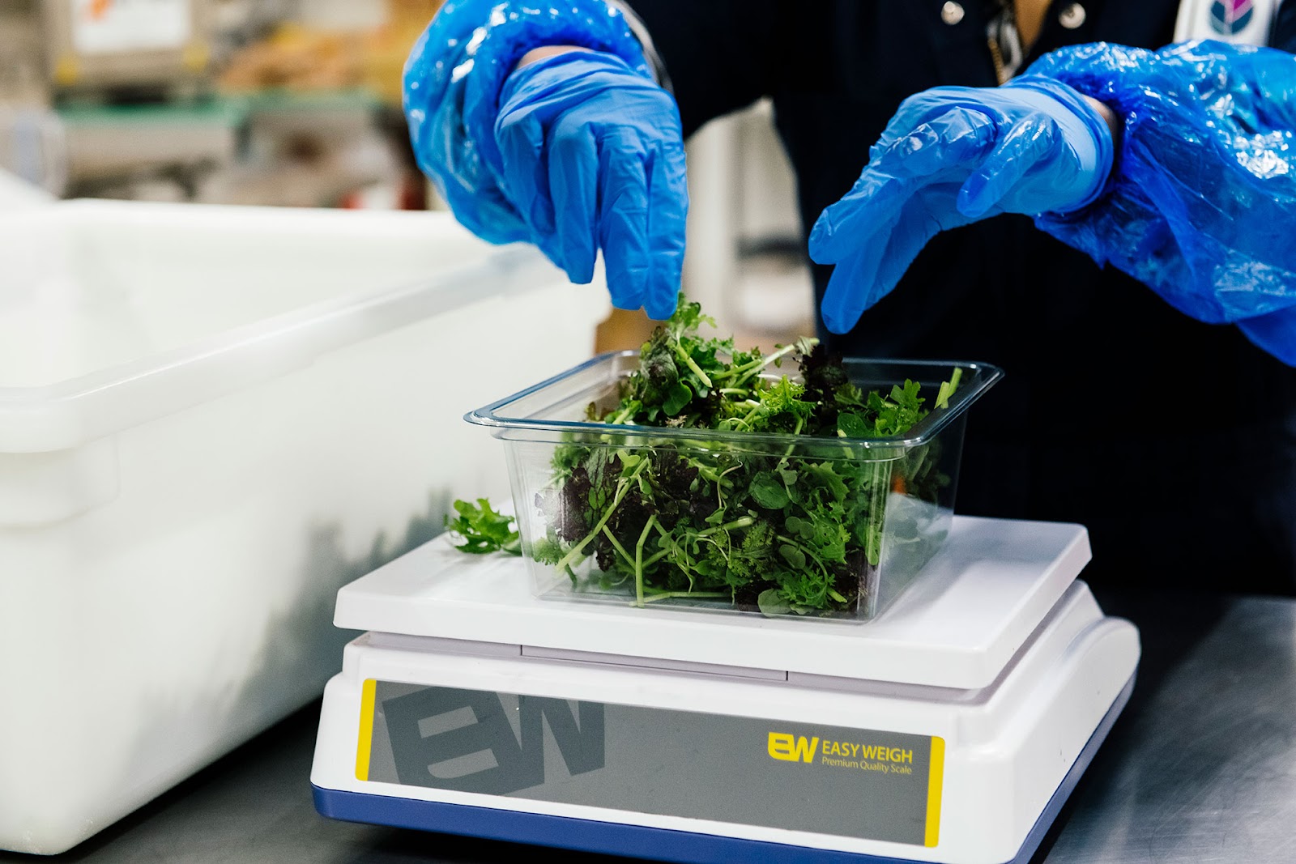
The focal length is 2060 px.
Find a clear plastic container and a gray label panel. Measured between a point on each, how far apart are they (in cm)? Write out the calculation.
Clear plastic container: at (730, 499), depth ≈ 84.8 cm
Gray label panel: at (660, 759), depth ≈ 83.7 cm
Offset in the image plane ≈ 10.9 cm
Depth offset = 84.8 - 83.7 = 1.1 cm
Distance = √(offset in the image plane² + depth offset²) = √(10.9² + 1.1²) = 11.0 cm
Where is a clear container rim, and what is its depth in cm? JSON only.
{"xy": [713, 434], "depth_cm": 83.8}
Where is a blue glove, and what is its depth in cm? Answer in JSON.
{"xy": [956, 179], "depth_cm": 93.1}
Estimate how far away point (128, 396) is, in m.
0.83
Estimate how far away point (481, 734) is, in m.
0.86
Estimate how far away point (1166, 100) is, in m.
0.95
